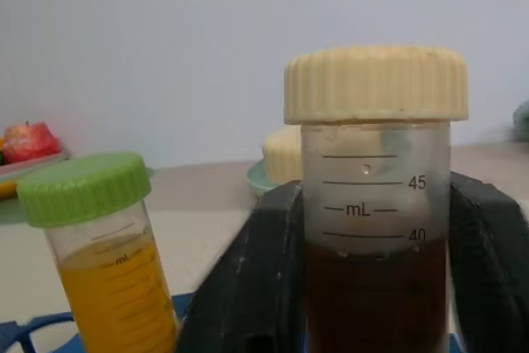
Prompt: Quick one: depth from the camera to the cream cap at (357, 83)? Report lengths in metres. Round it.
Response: Maybe 0.08 metres.

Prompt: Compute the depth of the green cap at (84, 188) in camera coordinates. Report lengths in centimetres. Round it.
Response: The green cap at (84, 188) sits about 12 centimetres away.

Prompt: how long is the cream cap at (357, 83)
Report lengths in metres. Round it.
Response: close to 0.03 metres

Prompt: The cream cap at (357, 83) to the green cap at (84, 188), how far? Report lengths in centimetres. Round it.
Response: Best guess: 9 centimetres.

